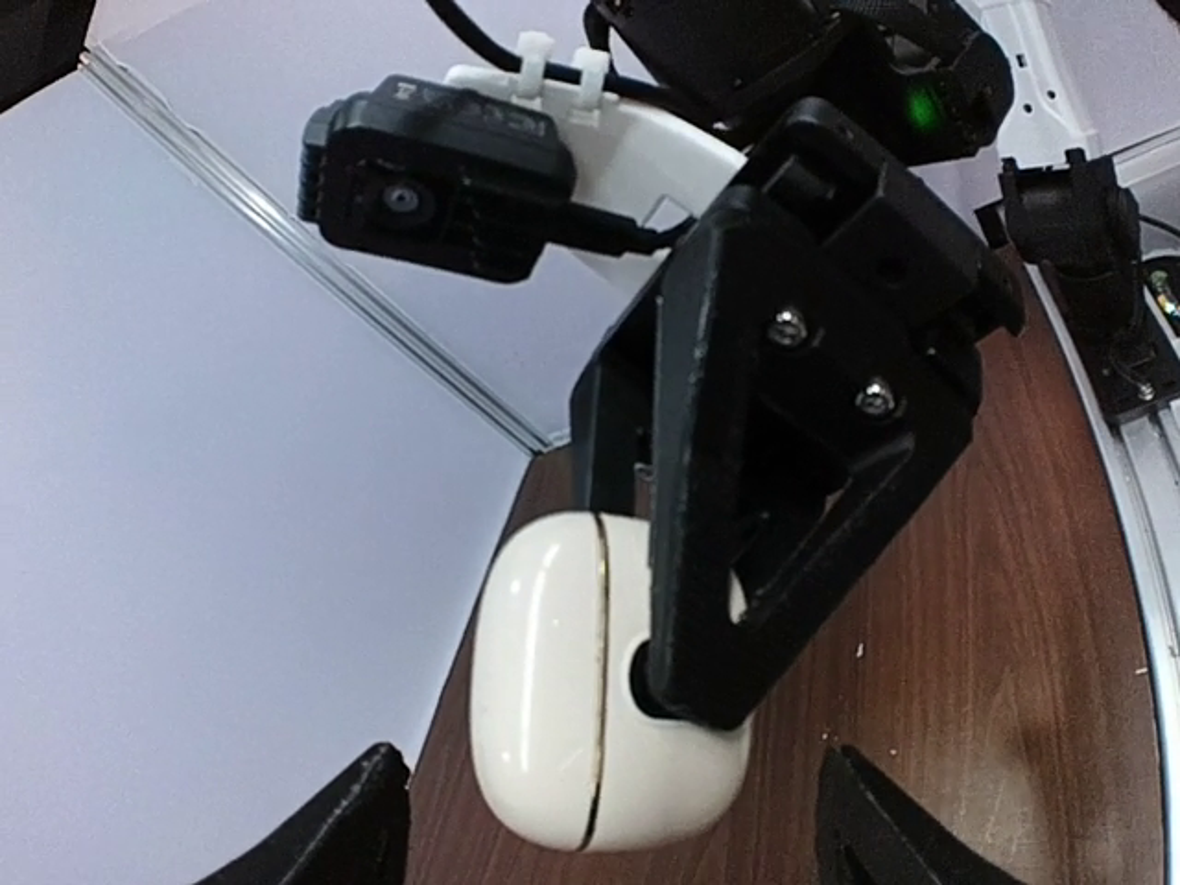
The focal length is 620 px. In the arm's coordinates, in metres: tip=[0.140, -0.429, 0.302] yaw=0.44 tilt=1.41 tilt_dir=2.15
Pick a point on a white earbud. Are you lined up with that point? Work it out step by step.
White earbud: pixel (579, 773)
Going straight down, the gripper lands at: (612, 782)
Error right in the image ~ 0.008 m, after correcting for the viewing angle (in raw pixels, the point is left of the landing spot)
Error up in the image ~ -0.006 m
Image right, in the arm's axes = (cos(yaw), sin(yaw)) = (cos(0.44), sin(0.44)) = (0.905, 0.426)
Image up, in the arm's axes = (-sin(yaw), cos(yaw)) = (-0.426, 0.905)
Move = error right * image right + error up * image up = 0.008 * (0.905, 0.426) + (-0.006) * (-0.426, 0.905) = (0.010, -0.002) m
New position = tip + move = (0.140, -0.429) + (0.010, -0.002) = (0.150, -0.431) m
Length of the move = sqrt(0.010**2 + (-0.002)**2) = 0.010 m
Lined up (within 0.02 m)? 0.010 < 0.02, so yes
